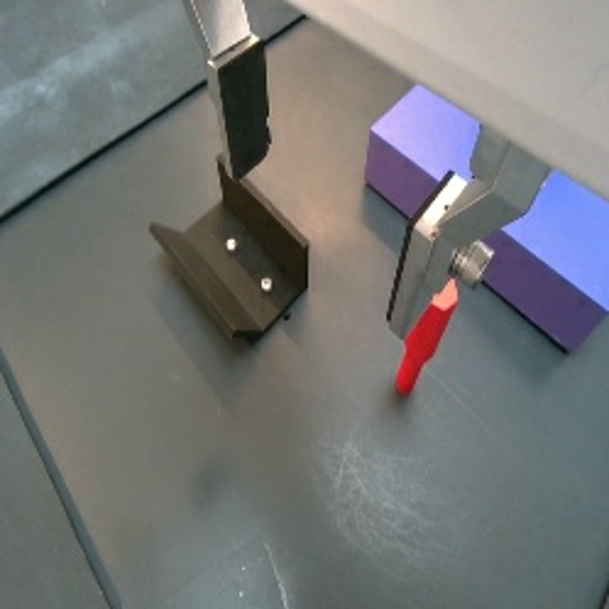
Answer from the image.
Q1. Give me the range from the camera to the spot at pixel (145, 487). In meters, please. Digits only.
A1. 0.282

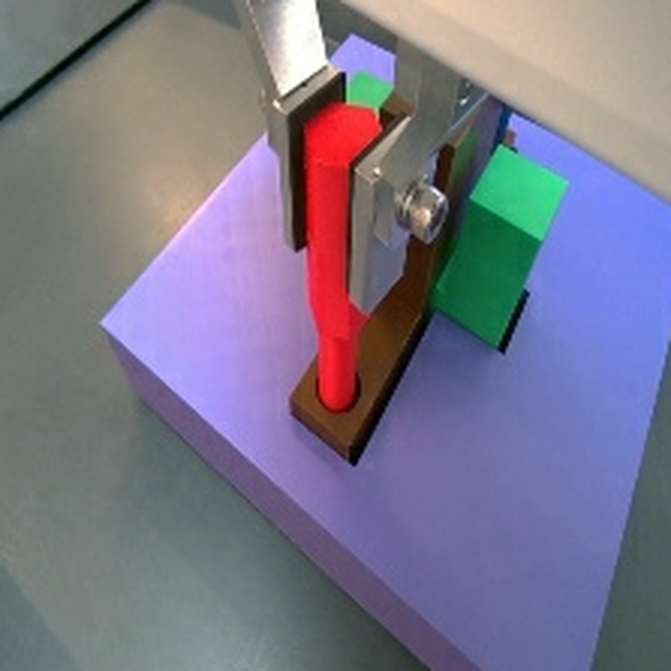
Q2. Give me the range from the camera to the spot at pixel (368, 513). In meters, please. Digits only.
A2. 0.186

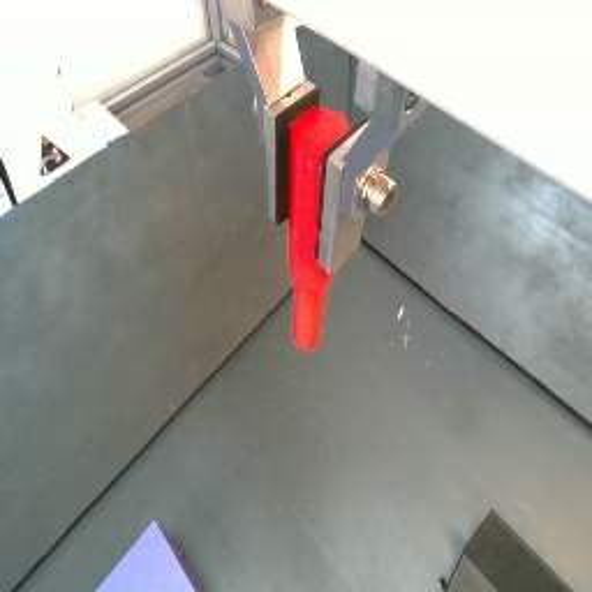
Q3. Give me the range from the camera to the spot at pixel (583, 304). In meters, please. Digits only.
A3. 0.374

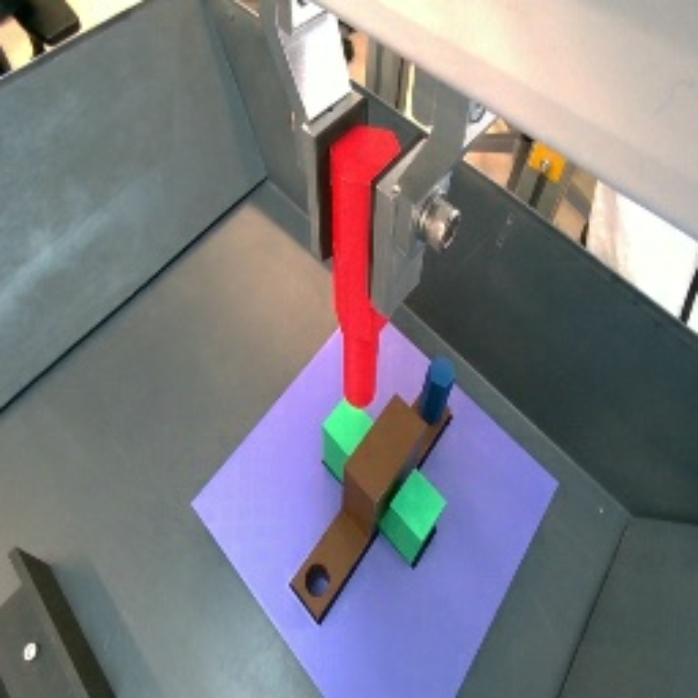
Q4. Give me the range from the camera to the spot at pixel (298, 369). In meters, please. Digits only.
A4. 0.483

